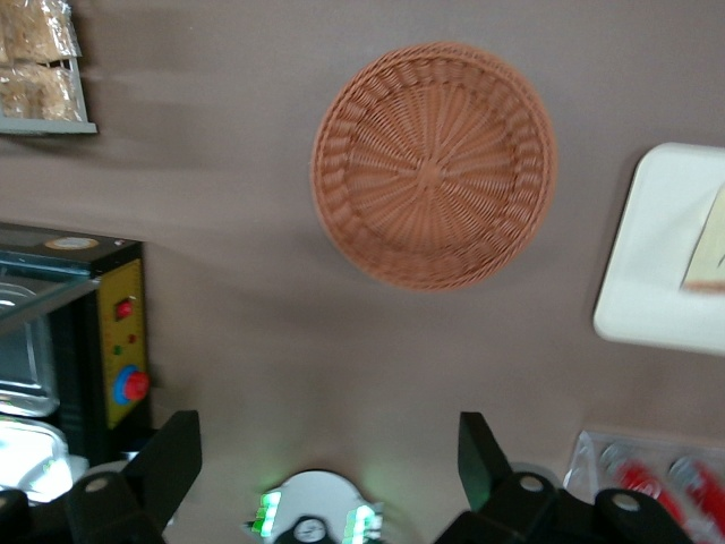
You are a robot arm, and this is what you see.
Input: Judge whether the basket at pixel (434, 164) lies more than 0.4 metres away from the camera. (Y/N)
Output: Y
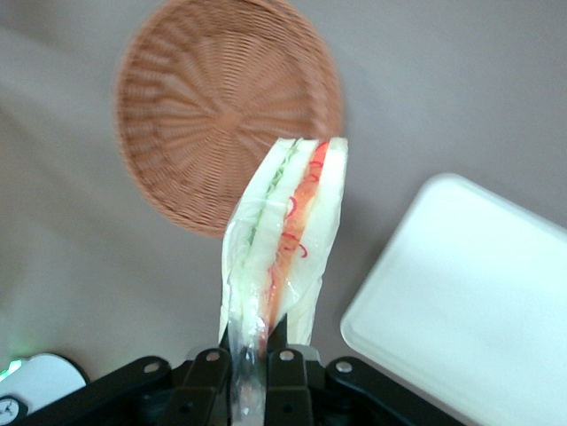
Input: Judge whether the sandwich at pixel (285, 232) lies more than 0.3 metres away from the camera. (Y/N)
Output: N
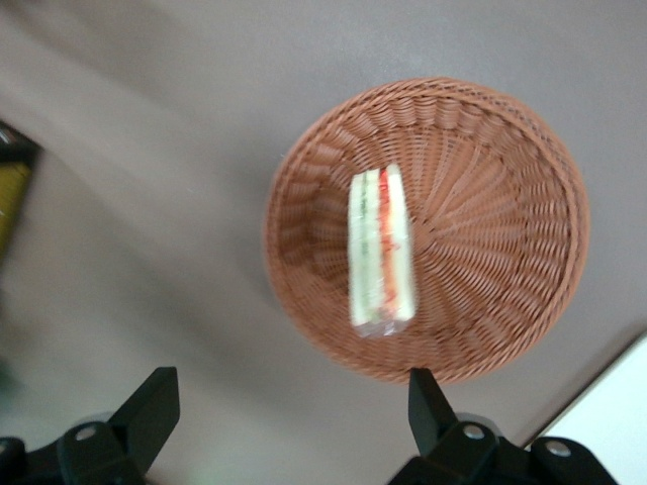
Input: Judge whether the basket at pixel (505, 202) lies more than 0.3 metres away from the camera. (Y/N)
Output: Y
